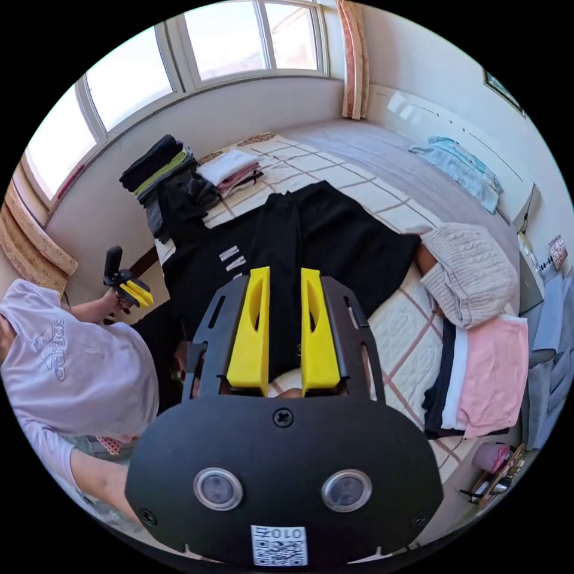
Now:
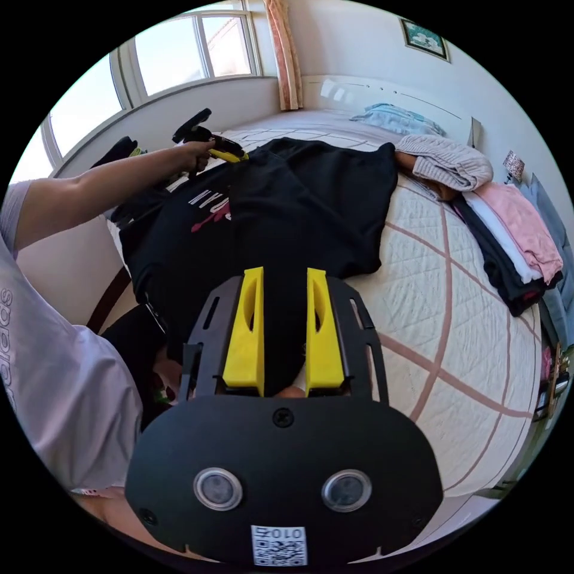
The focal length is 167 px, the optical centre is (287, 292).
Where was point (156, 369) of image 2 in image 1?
[176, 354]
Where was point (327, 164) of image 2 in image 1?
[343, 249]
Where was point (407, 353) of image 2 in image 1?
hidden
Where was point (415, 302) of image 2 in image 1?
hidden
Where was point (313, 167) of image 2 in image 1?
[329, 249]
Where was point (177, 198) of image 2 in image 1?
[212, 242]
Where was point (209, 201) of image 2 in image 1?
[235, 265]
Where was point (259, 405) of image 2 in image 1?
on the gripper
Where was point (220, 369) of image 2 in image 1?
on the gripper
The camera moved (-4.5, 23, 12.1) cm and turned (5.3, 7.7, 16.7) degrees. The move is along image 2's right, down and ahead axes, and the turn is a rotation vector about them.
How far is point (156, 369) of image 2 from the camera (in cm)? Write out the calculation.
Same point in image 1: (176, 354)
Lens distortion: too large to triangulate
Depth ≈ 40.1 cm
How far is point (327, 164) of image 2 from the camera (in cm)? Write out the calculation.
Same point in image 1: (343, 249)
Lens distortion: too large to triangulate
Depth ≈ 36.3 cm
